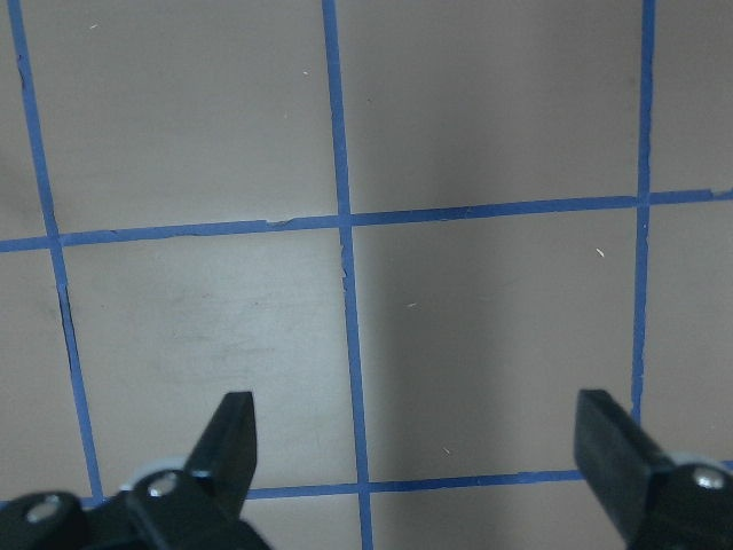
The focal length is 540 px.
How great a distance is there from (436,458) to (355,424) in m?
0.08

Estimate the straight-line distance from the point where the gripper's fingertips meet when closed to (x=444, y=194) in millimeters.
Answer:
290

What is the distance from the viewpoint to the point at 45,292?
445mm

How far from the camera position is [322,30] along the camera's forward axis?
405mm

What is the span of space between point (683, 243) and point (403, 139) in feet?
0.79

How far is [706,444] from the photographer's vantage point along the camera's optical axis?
46.5cm

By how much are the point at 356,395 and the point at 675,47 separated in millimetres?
373

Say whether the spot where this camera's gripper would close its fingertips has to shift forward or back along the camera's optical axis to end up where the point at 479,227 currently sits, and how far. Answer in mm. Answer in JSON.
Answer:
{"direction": "forward", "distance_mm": 273}

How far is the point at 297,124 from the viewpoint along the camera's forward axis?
0.42 metres

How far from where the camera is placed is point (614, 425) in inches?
4.77

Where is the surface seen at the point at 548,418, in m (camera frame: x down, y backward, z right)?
(0.126, -0.462, 0.149)

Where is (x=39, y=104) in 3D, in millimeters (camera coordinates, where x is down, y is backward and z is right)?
(-132, -417, -263)

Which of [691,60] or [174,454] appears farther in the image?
[174,454]

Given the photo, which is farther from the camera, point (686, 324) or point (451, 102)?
point (686, 324)

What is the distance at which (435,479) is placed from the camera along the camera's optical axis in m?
0.47

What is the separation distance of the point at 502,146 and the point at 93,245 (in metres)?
0.34

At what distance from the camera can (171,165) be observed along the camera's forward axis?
1.393 feet

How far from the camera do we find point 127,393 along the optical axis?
46.1cm

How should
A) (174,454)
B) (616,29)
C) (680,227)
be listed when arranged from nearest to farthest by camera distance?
(616,29) → (680,227) → (174,454)

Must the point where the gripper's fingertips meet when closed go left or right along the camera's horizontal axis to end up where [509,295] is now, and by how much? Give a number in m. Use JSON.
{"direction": "right", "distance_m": 0.098}

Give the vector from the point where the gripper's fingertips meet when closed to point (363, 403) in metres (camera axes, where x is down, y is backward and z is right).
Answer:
(0.074, -0.302, -0.022)

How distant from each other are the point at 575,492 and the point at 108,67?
52.5 centimetres

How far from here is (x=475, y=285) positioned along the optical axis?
1.447ft

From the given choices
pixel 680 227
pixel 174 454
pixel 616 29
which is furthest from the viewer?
pixel 174 454

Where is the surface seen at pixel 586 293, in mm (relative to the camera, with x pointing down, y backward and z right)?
(17, -442, 174)

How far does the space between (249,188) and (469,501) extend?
1.088ft
